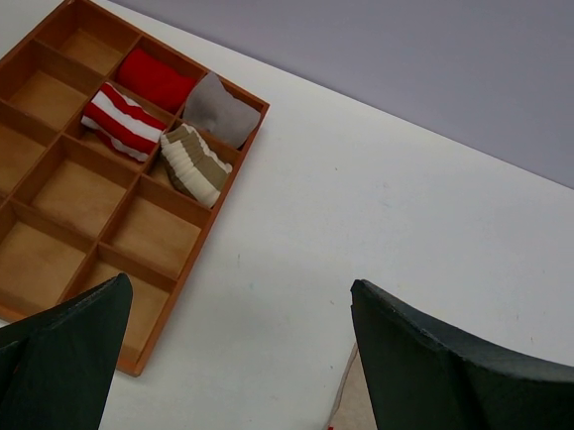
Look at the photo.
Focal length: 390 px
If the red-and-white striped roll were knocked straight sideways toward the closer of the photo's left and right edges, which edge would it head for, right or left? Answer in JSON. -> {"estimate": "left"}
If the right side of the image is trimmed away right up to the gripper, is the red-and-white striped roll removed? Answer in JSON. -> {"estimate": "no"}
